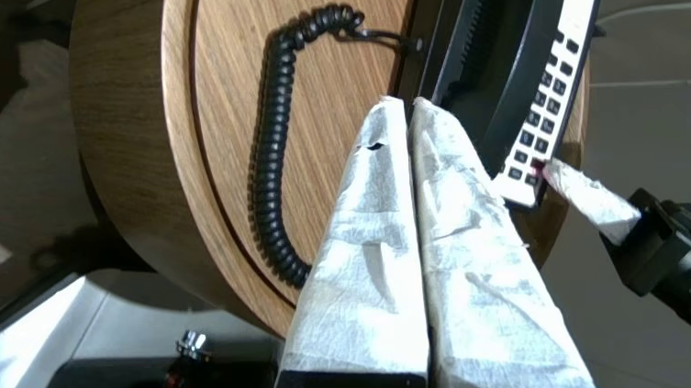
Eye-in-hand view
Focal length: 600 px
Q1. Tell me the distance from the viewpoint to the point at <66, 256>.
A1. 36.3 inches

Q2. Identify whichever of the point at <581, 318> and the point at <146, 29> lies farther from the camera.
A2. The point at <581, 318>

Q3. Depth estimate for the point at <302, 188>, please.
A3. 13.9 inches

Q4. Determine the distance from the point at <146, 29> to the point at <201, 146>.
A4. 2.6 inches

